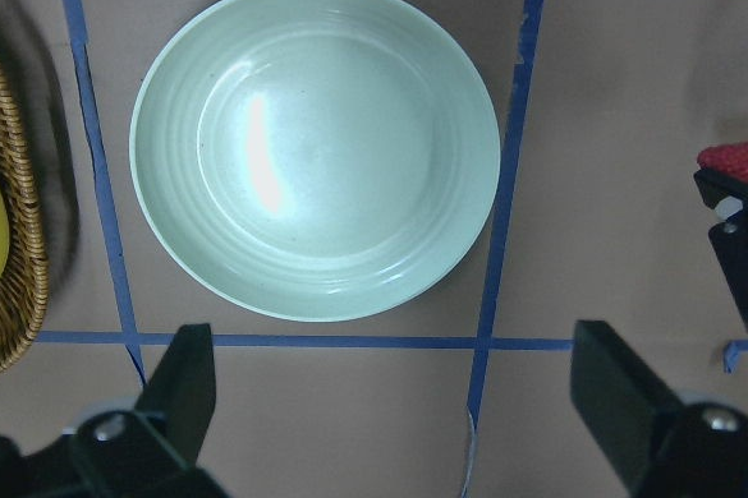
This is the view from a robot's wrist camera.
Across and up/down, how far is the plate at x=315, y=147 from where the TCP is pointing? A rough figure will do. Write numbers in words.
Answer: Left: three centimetres, up: three centimetres.
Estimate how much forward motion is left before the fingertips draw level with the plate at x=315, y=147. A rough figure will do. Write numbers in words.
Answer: Eighteen centimetres.
